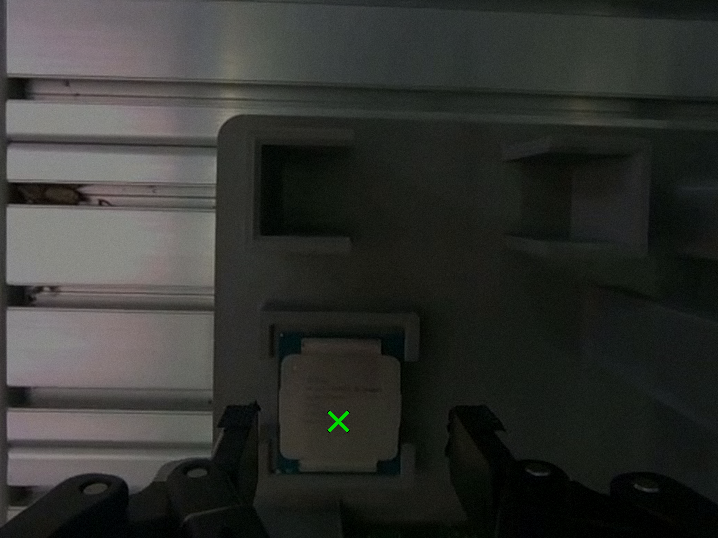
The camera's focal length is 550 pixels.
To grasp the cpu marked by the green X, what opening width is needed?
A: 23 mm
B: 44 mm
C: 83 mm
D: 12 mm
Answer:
B
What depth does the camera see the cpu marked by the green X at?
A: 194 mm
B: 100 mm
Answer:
A
